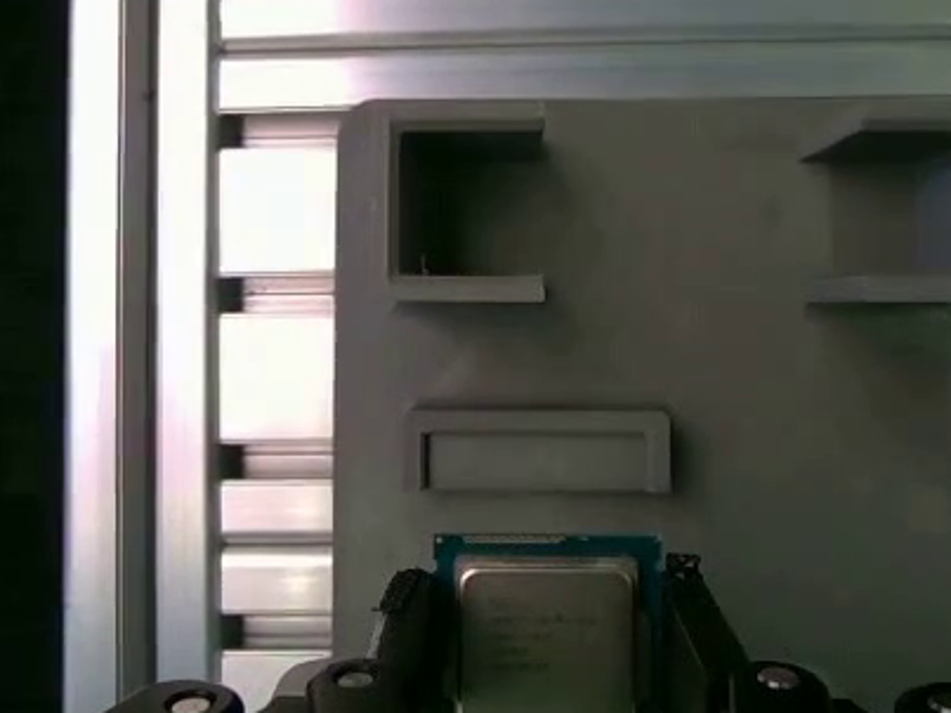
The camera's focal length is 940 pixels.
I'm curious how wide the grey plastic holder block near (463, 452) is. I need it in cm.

1.8 centimeters

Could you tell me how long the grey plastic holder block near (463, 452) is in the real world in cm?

5.6 centimeters

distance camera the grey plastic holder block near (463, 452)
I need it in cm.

20.6 centimeters

